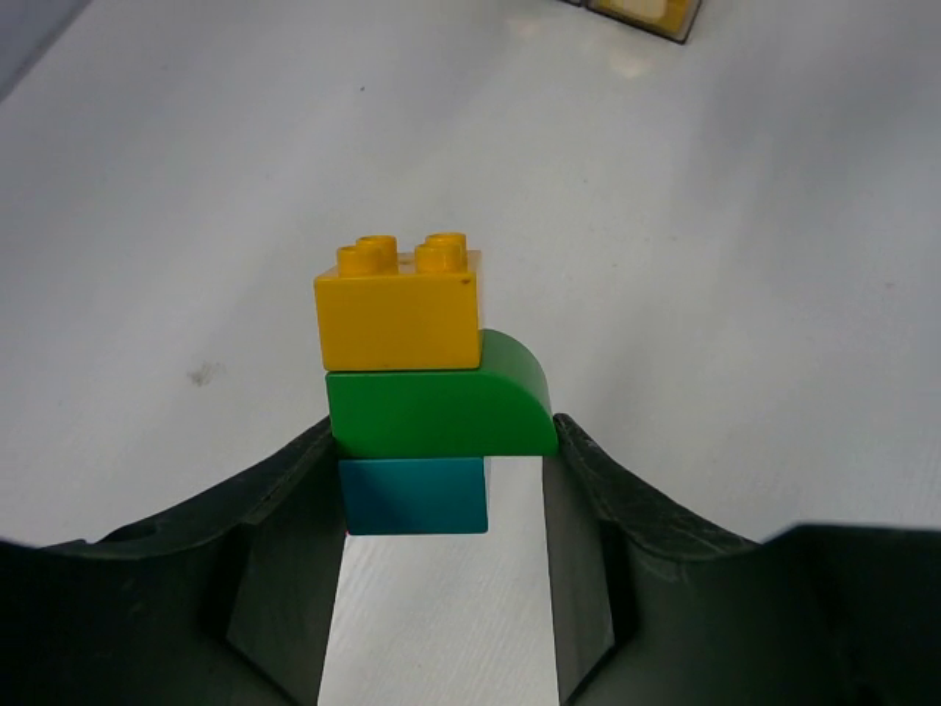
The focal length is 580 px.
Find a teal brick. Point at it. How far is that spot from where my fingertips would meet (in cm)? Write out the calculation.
Where the fingertips would meet: pixel (443, 428), depth ≈ 14.9 cm
Teal brick: pixel (393, 496), depth ≈ 12.4 cm
Forward = object depth - fingertip depth = 12.4 - 14.9 = -2.5 cm
Right of the fingertips ≈ -1.0 cm
Down from the fingertips ≈ 1.2 cm
Total distance = √(forward² + right² + down²) = √((-2.5)² + (-1.0)² + 1.2²) = 2.9 cm
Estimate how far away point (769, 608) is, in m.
0.043
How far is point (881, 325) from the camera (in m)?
0.339
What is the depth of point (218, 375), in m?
0.348
